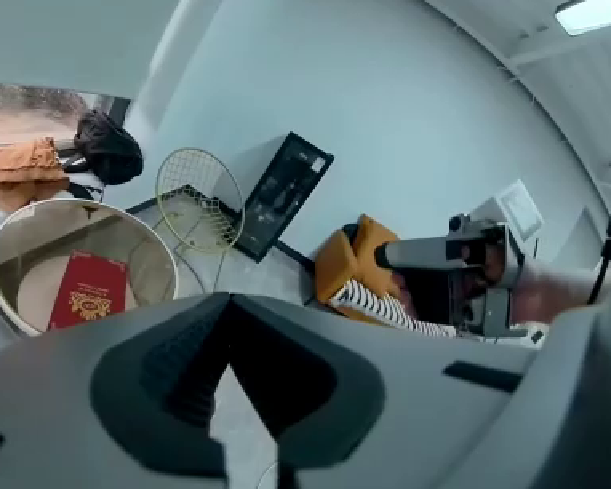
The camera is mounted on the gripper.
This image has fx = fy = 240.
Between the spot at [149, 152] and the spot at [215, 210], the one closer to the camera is the spot at [149, 152].
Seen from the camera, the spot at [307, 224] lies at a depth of 7.5 feet.
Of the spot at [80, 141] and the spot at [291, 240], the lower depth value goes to the spot at [80, 141].
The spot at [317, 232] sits 7.7 feet from the camera.
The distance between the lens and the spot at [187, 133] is 4.6 feet.
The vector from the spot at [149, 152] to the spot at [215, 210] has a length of 3.5 feet.
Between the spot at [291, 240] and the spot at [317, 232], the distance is 0.8 feet.
